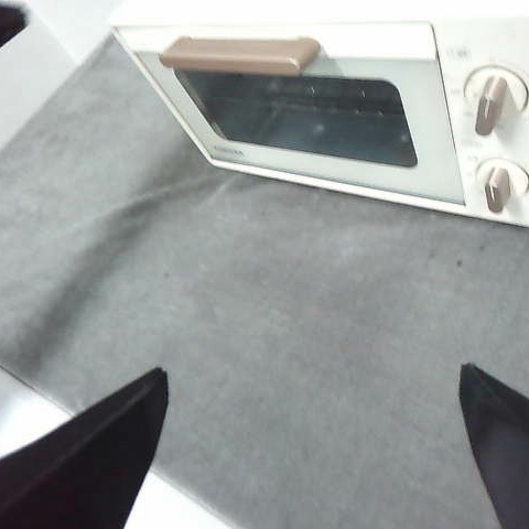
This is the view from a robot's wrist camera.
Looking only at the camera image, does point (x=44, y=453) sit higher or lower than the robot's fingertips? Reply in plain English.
Point (x=44, y=453) is lower in the camera image.

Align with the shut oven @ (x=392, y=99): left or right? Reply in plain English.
right

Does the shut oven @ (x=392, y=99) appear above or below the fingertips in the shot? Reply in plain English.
The shut oven @ (x=392, y=99) appears above the fingertips in the shot.

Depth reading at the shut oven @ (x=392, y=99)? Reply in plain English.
The camera is 342 mm from the shut oven @ (x=392, y=99).

